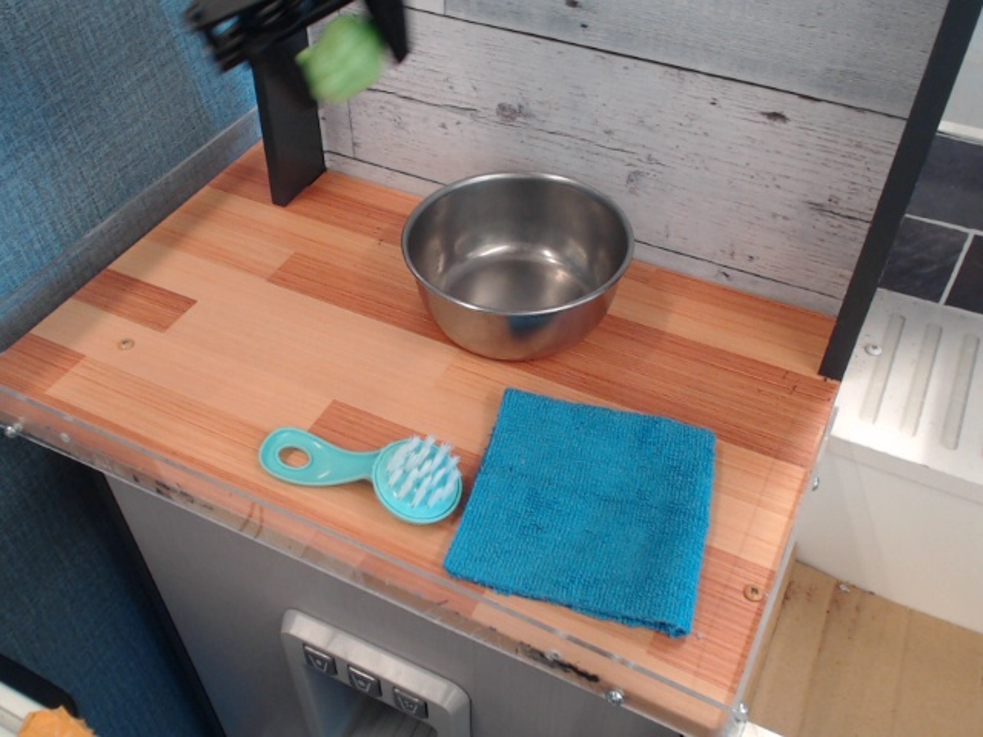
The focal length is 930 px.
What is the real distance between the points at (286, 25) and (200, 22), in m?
0.04
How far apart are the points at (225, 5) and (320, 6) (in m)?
0.04
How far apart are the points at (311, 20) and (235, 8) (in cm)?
3.5
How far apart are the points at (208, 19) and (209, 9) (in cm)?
0.4
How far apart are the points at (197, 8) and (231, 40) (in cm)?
1.9
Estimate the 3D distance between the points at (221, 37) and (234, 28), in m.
0.006
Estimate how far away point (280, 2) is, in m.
0.38
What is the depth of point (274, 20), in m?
0.38
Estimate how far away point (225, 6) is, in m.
0.36
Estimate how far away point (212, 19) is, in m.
0.36
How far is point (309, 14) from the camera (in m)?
0.39
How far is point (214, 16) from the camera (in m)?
0.36
